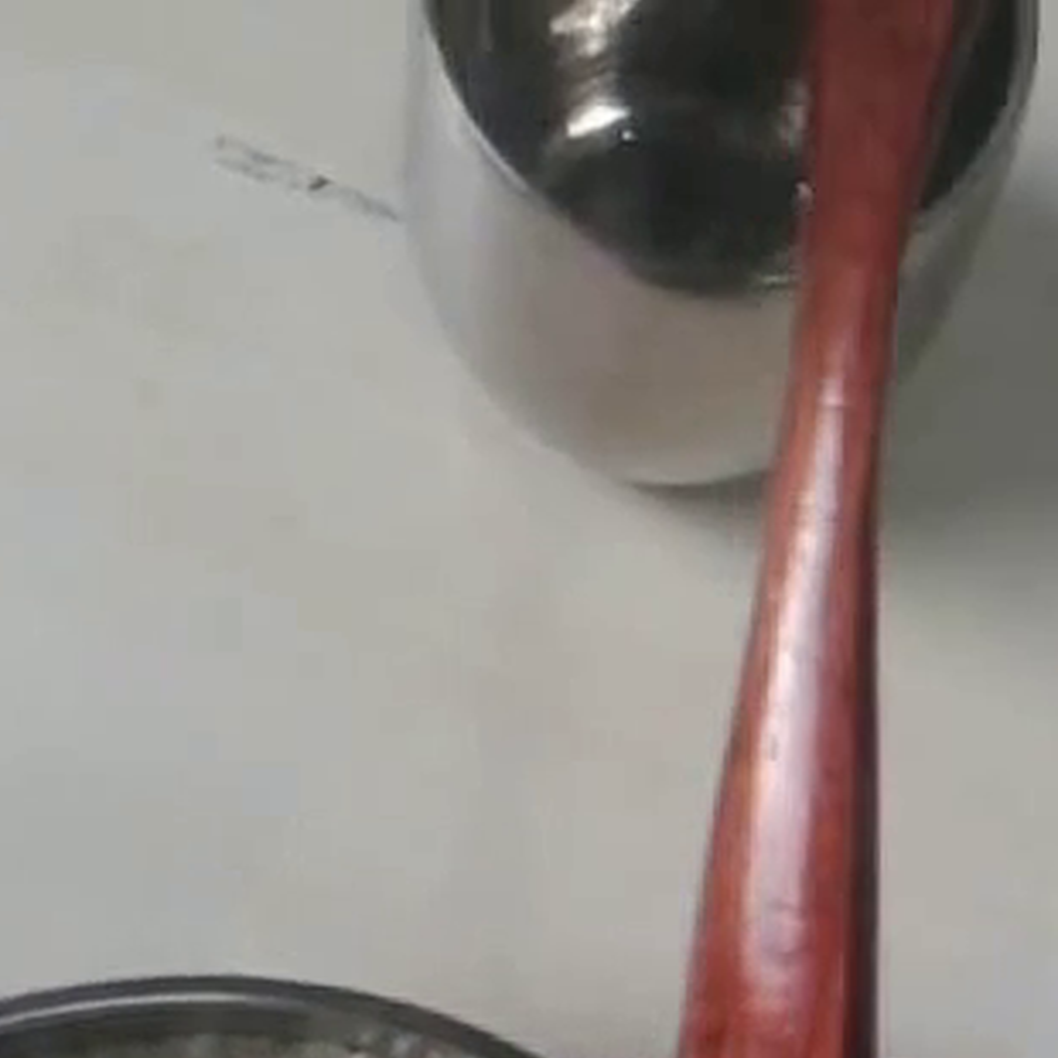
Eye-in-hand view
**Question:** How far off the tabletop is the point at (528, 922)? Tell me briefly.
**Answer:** It's 0 millimetres up.

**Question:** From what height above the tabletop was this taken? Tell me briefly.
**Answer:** It's 238 millimetres up.

